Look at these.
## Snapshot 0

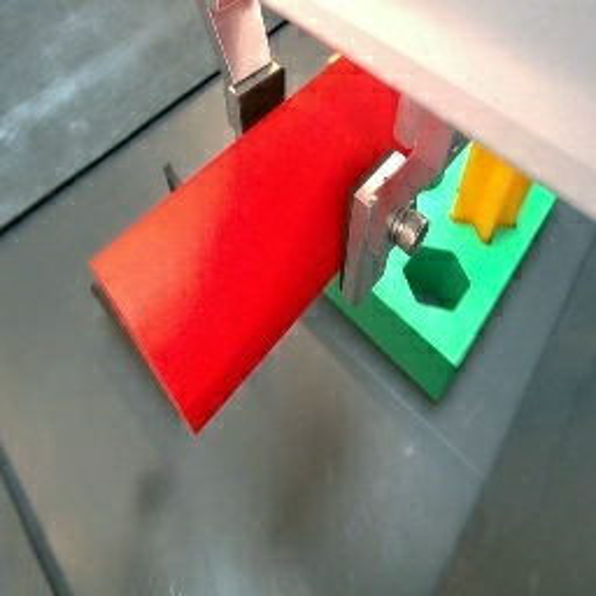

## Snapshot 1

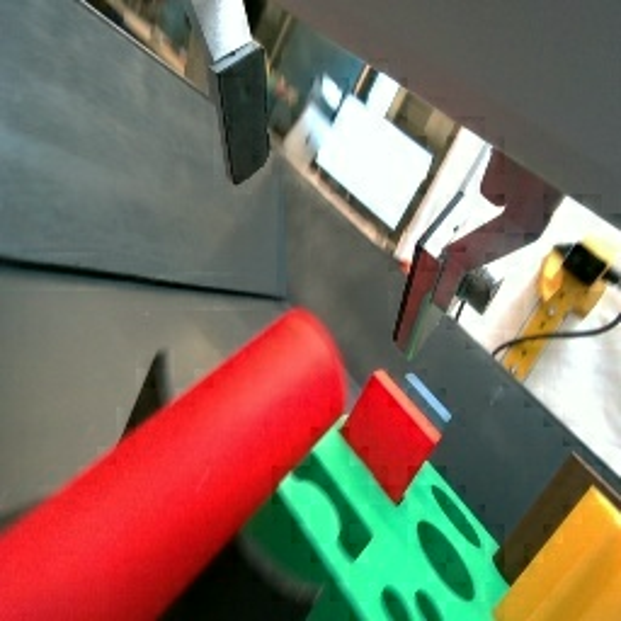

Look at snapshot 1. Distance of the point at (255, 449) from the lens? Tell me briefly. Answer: The depth is 5.9 inches.
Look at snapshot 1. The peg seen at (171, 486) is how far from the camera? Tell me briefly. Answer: 5.2 inches, roughly.
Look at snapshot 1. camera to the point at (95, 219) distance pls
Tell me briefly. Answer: Close to 13.9 inches.
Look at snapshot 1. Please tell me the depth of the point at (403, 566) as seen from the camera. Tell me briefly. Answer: 9.9 inches.
